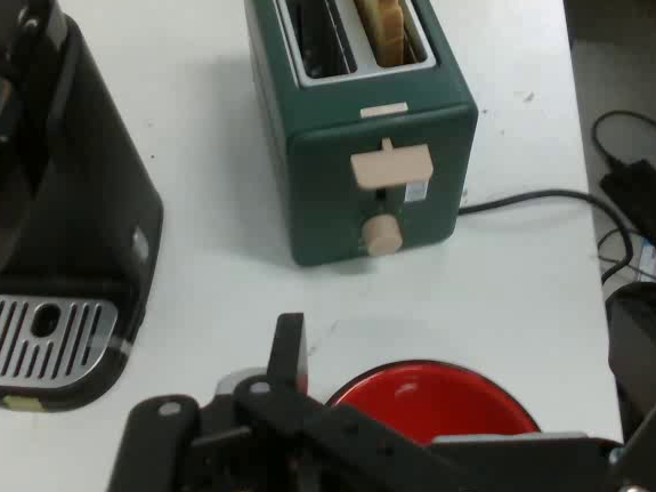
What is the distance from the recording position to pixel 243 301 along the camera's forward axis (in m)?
0.543

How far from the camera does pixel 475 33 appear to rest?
0.713 metres

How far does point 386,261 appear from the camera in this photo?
564mm

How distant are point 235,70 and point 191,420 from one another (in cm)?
59.8

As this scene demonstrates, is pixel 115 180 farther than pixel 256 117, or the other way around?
pixel 256 117

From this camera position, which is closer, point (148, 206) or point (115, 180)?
point (115, 180)

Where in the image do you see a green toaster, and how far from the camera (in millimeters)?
[363, 145], 439 millimeters

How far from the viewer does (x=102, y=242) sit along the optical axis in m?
0.480

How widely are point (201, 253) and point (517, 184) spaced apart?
0.919ft

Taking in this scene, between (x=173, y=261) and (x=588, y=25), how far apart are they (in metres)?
1.366

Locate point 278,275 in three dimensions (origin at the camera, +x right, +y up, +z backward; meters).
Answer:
(-0.040, -0.024, -0.556)

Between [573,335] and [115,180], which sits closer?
[115,180]

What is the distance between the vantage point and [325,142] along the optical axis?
429mm

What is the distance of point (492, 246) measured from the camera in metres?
0.572

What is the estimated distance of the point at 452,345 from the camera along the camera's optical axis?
525mm

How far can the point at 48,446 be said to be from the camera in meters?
0.485

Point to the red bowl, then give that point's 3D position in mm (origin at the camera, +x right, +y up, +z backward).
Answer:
[431, 401], at (73, -109, -485)

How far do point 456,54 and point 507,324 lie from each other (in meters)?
0.301

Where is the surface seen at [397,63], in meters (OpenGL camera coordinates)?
(0.049, 0.130, -0.490)
